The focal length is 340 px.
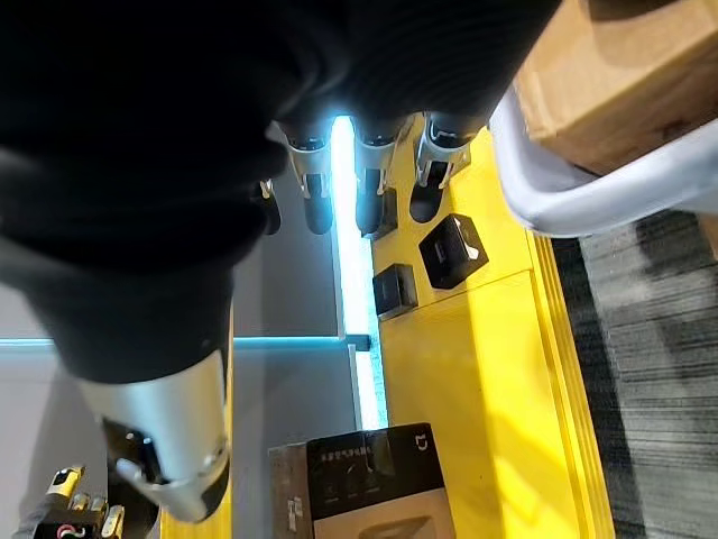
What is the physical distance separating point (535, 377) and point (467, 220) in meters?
0.276

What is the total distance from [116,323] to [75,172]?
0.091ft

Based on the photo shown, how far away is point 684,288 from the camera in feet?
1.513

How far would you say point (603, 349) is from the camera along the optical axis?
540mm

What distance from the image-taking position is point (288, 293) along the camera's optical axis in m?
0.935

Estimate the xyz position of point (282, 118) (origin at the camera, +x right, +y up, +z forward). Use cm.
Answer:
(-1.5, 3.6, 7.4)

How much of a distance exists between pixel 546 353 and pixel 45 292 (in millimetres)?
548

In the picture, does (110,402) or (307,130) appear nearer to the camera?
(110,402)

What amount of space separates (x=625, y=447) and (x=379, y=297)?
479mm

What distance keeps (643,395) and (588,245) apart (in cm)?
24.5

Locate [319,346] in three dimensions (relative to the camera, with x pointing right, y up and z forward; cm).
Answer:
(-8.3, -17.6, 92.6)

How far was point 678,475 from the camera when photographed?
0.444 m

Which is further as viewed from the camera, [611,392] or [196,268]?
[611,392]

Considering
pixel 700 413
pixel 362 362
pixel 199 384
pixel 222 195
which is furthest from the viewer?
pixel 362 362

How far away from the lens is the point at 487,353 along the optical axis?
53.4 cm

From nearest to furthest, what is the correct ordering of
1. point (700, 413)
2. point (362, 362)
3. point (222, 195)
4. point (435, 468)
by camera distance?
point (222, 195) → point (700, 413) → point (435, 468) → point (362, 362)

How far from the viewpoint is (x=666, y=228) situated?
1.590 feet

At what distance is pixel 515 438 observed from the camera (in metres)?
0.492

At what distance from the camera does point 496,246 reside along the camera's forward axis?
54.6 cm

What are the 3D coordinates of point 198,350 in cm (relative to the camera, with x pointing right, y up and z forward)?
(-3.3, -1.5, 7.5)

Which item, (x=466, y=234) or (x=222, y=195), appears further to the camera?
(x=466, y=234)

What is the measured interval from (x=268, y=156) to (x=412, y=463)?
0.656m

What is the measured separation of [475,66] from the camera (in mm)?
58
